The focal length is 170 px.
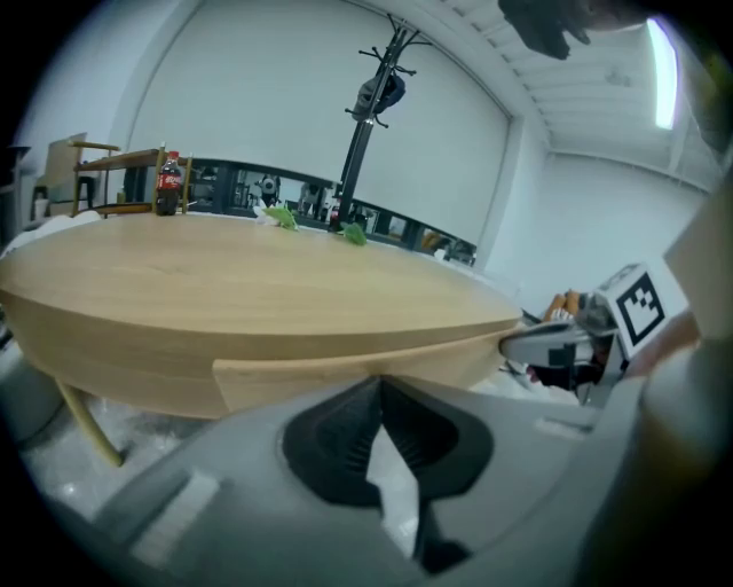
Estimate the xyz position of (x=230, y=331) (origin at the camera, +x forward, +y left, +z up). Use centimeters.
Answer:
(5.7, 5.9, -1.8)

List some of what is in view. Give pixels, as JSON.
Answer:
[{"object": "coat stand", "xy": [372, 103]}]

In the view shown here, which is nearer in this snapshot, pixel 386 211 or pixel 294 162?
pixel 294 162

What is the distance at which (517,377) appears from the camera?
74.3 cm

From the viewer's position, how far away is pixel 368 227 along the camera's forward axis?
5.075 ft

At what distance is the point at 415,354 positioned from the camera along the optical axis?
0.108 metres

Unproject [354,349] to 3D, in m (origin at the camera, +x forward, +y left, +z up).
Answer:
(0.086, 0.011, -0.032)

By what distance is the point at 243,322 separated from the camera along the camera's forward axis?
0.064 metres

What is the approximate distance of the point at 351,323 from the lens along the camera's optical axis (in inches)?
3.54

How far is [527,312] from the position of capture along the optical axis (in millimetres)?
2100

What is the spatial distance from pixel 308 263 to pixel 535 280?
10.008ft

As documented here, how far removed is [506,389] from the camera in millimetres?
662

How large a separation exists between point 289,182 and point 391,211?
0.926 meters

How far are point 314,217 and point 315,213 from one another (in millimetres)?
47

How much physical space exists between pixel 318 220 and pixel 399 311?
4.561 ft

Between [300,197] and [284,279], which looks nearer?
[284,279]

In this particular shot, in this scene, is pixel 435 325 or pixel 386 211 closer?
pixel 435 325

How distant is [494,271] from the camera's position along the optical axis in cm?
196.2
